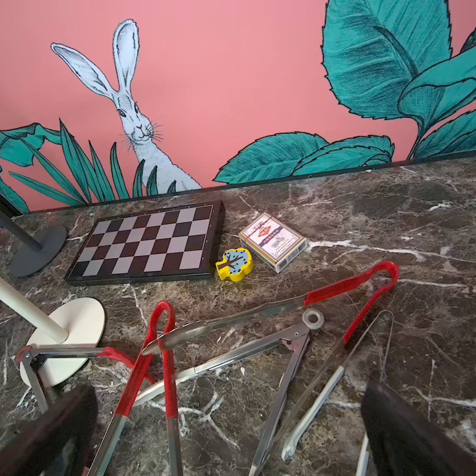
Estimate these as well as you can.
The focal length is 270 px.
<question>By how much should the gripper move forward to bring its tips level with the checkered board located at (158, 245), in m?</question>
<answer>0.343 m</answer>
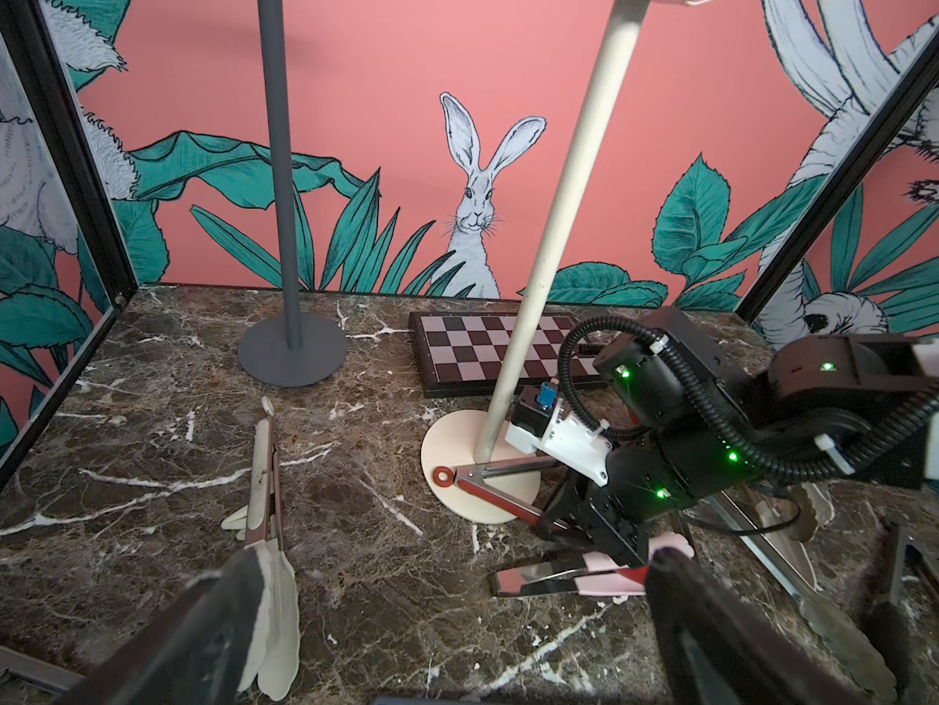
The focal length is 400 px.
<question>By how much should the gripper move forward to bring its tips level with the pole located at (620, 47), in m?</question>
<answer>0.211 m</answer>
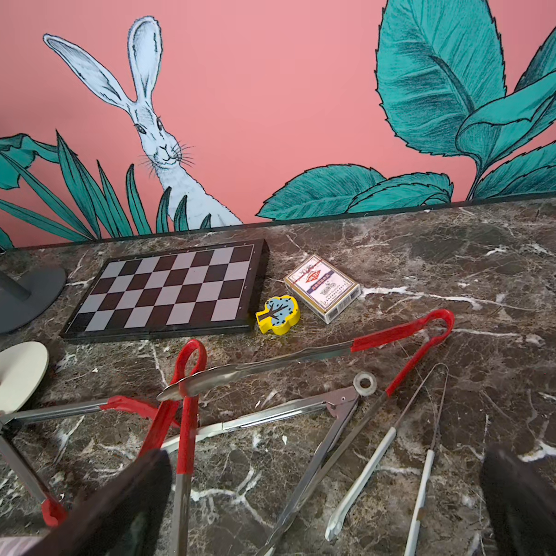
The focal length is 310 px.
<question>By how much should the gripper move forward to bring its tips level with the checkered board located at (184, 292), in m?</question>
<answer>0.322 m</answer>
